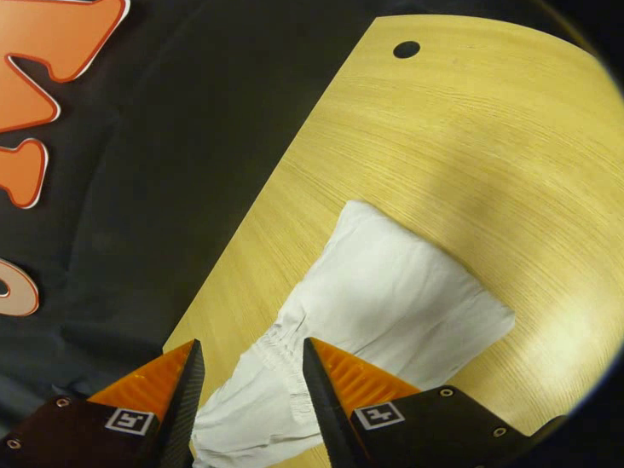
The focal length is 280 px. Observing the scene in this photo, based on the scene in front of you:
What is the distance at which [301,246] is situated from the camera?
15.97 inches

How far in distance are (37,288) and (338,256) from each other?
549mm

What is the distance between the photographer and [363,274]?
0.305 metres

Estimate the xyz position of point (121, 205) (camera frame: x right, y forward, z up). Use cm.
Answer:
(-28.8, 33.9, 4.9)

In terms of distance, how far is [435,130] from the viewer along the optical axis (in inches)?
11.40

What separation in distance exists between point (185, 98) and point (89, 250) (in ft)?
1.069

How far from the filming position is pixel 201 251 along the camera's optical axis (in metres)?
0.510

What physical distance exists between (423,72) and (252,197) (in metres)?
0.400

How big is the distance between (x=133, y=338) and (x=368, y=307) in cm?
61.5

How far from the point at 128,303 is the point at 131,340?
0.179 metres

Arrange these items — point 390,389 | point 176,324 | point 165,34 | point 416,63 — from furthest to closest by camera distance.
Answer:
point 176,324, point 416,63, point 165,34, point 390,389

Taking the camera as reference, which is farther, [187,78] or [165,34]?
[187,78]

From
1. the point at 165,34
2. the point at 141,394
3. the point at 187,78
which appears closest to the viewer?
the point at 141,394

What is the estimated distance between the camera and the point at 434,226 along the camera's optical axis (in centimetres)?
26.5

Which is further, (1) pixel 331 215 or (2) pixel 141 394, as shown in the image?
(1) pixel 331 215

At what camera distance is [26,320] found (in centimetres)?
31.3

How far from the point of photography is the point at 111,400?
6.2cm

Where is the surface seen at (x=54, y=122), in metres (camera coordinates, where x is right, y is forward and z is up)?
(-0.310, 0.196, 0.165)

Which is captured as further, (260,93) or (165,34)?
(260,93)

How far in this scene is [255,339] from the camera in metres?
0.407

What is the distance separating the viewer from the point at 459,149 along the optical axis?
261 mm

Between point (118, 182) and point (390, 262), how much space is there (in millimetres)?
381

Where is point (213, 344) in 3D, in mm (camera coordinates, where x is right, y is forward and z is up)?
(-187, 483, -259)
